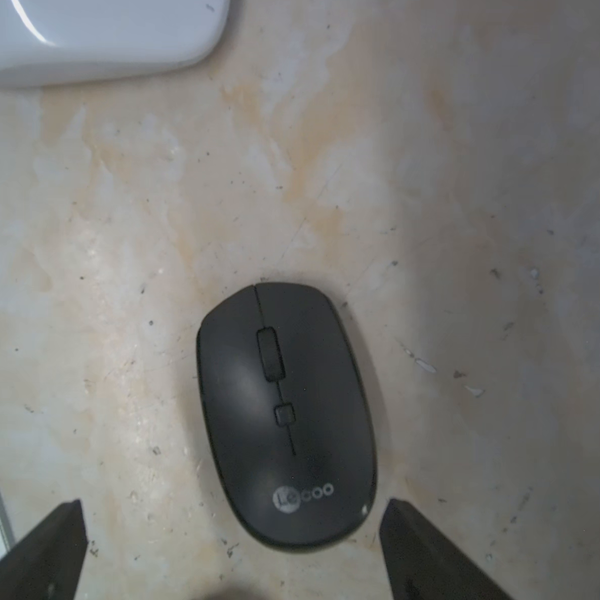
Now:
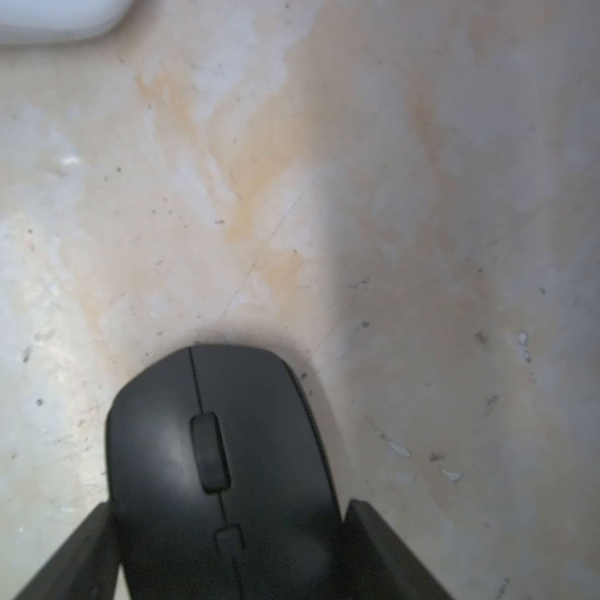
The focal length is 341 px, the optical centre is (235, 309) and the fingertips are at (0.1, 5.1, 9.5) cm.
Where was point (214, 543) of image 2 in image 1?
[274, 416]
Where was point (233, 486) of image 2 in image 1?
[287, 377]
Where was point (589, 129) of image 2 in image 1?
[586, 95]
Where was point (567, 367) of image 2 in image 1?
[579, 298]
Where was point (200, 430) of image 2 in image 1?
[263, 339]
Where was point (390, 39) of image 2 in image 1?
[409, 41]
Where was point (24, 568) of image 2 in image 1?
[137, 447]
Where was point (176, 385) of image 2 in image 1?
[246, 309]
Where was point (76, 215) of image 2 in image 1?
[178, 187]
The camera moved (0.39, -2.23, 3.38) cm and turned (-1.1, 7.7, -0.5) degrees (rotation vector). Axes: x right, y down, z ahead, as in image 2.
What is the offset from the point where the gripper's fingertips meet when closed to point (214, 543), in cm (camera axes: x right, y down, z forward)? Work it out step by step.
In image 1: (274, 416)
Lens distortion: small
With the camera's turn undone = (274, 416) rotated by (1.1, -7.7, 0.5) degrees = (227, 408)
Parallax in y = 408 - 543 = -135 px
Pixels from centre = 408 - 309 = 99 px
Depth = (focal length * move down - pixels from centre * move ahead) / parallax = (341 * (-2.23) - 99 * 3.38) / (-135) = (-760.43 - 334.62) / (-135) = -1095.05 / (-135) = 8.1 cm
Right of the camera: about -0.5 cm
Down from the camera: about 5.2 cm
Offset = (right, down, depth) - fingertips = (-0.5, 5.2, 8.1) - (0.1, 5.1, 9.5) = (-0.6, 0.1, -1.4) cm
Would closing now pinch that exact spot? yes
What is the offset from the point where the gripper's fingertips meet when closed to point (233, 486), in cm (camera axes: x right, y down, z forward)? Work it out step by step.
In image 1: (287, 377)
Lens distortion: small
With the camera's turn undone = (287, 377) rotated by (1.1, -7.7, 0.5) degrees = (240, 370)
Parallax in y = 370 - 486 = -116 px
Pixels from centre = 370 - 309 = 61 px
Depth = (focal length * move down - pixels from centre * move ahead) / parallax = (341 * (-2.23) - 61 * 3.38) / (-116) = (-760.43 - 206.18) / (-116) = -966.61 / (-116) = 8.3 cm
Right of the camera: about -0.1 cm
Down from the camera: about 4.0 cm
Offset = (right, down, depth) - fingertips = (-0.1, 4.0, 8.3) - (0.1, 5.1, 9.5) = (-0.2, -1.1, -1.2) cm
Would closing now pinch that exact spot? maybe
